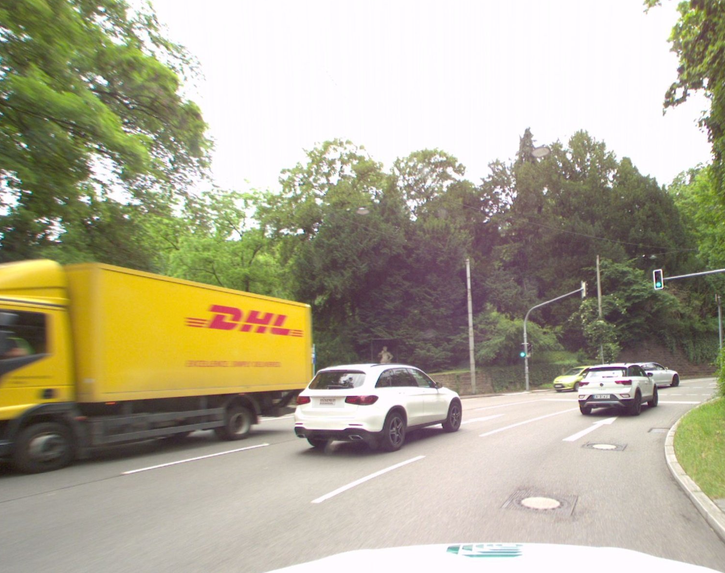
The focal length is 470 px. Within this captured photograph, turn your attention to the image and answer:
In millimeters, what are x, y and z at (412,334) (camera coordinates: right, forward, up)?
(3797, 34496, -3355)

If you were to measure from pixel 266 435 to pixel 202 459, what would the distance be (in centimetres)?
323

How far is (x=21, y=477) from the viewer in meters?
7.71

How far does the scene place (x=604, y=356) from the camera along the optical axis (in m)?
32.1

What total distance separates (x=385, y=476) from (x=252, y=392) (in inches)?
226

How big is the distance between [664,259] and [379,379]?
118ft

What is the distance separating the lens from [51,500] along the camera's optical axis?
6152 mm

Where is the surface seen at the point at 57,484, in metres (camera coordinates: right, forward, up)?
(-3.89, 7.05, -2.63)

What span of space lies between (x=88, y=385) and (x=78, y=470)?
1346 millimetres

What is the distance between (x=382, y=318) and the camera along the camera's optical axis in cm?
3579

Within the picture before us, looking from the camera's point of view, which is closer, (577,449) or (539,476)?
(539,476)

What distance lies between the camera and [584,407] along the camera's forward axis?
41.9 ft

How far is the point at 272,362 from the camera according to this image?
12.0 m

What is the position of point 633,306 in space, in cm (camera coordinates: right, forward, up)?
(2068, 3288, -114)

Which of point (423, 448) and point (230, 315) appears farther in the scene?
point (230, 315)

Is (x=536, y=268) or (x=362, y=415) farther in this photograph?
(x=536, y=268)

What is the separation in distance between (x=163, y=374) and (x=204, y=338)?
3.74 feet

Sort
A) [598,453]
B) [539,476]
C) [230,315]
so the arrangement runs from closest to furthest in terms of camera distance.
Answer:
[539,476] → [598,453] → [230,315]

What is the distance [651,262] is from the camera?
35516 millimetres

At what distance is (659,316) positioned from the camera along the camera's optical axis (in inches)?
1366

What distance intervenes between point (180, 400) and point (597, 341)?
104 ft

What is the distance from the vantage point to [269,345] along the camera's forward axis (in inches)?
472

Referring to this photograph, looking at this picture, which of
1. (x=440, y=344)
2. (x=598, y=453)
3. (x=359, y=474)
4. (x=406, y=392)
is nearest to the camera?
(x=359, y=474)
